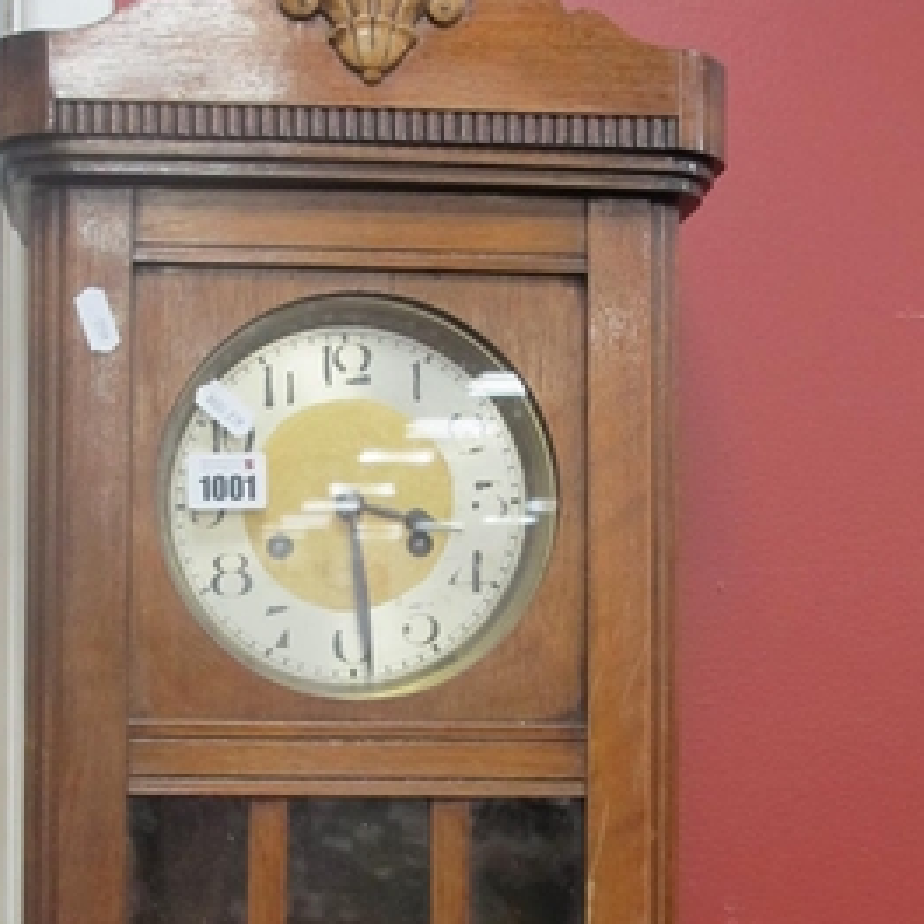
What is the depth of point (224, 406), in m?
1.015
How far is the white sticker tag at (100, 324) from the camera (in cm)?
99.9
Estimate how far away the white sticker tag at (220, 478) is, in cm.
101.7
